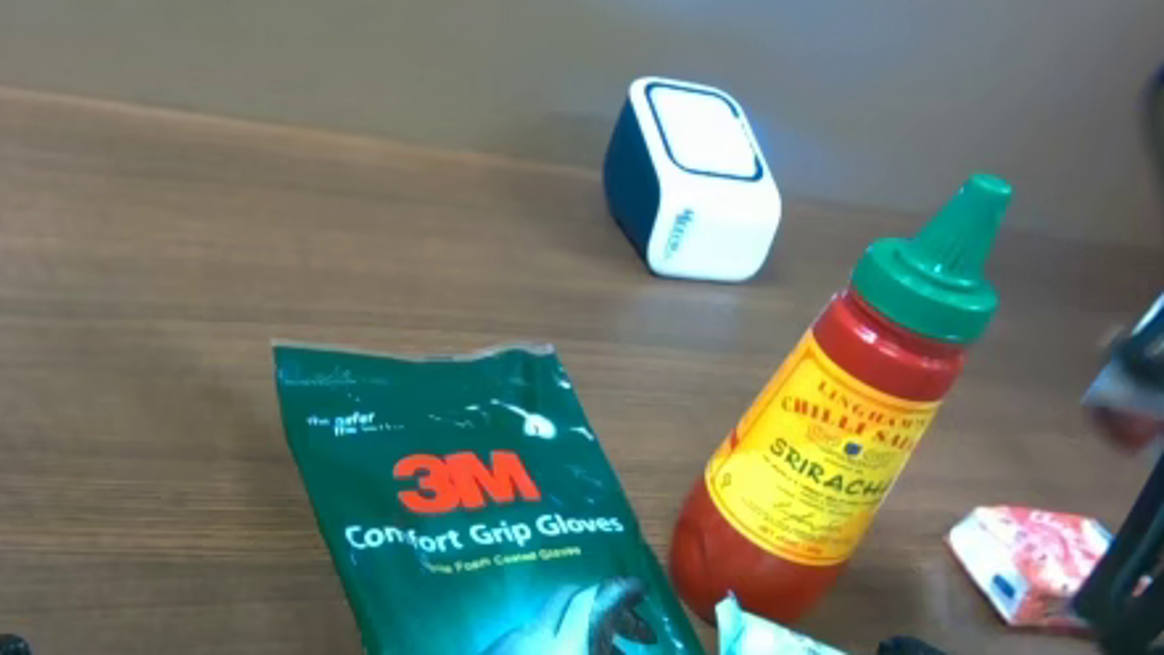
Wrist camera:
**For someone opposite the camera, to bring the packet @ column 529, row 640 closer to the bottle @ column 806, row 466, should I say move it to your right or left?
A. right B. left**
B. left

**True or false: from the camera, it is false that the packet @ column 529, row 640 is right of the bottle @ column 806, row 466?
A. true B. false**
A. true

